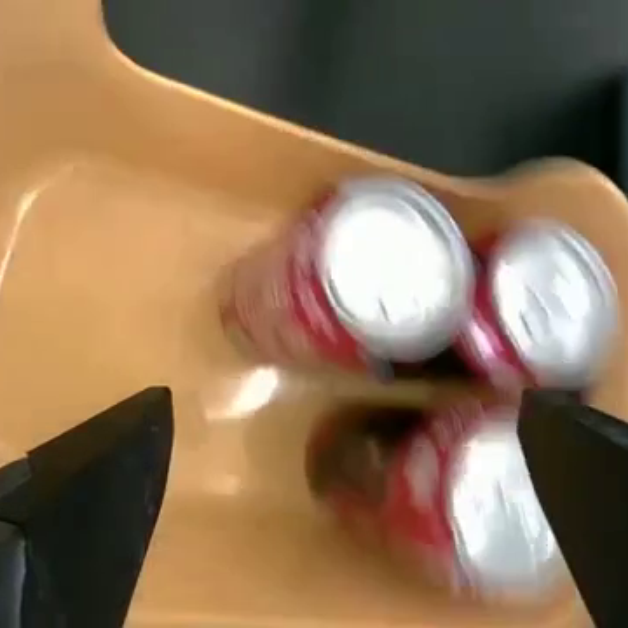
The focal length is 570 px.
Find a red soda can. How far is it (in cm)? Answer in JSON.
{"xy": [342, 297], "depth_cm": 16.7}
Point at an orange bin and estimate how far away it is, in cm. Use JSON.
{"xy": [102, 180], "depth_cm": 26.5}
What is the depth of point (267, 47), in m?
0.309
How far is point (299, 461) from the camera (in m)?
0.292
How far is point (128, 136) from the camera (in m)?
0.239
